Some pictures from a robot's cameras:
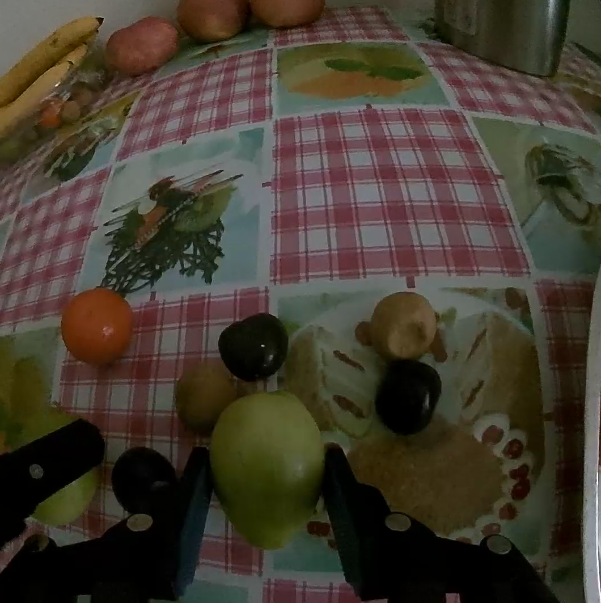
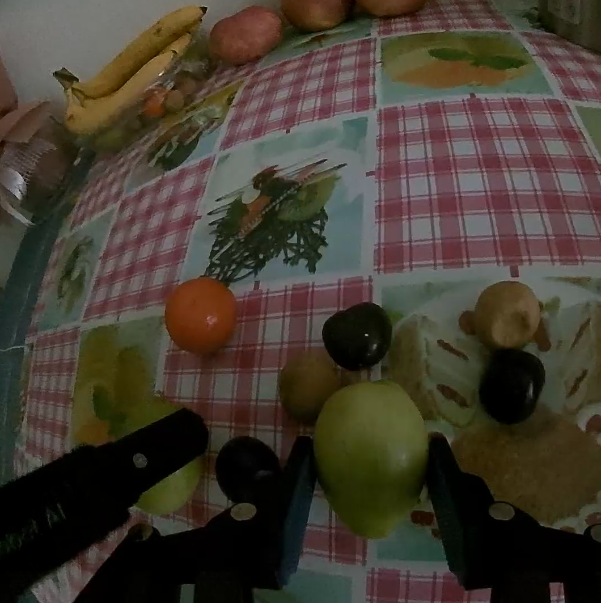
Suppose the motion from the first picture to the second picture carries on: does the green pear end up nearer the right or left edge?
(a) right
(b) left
a
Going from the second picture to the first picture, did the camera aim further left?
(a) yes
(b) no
b
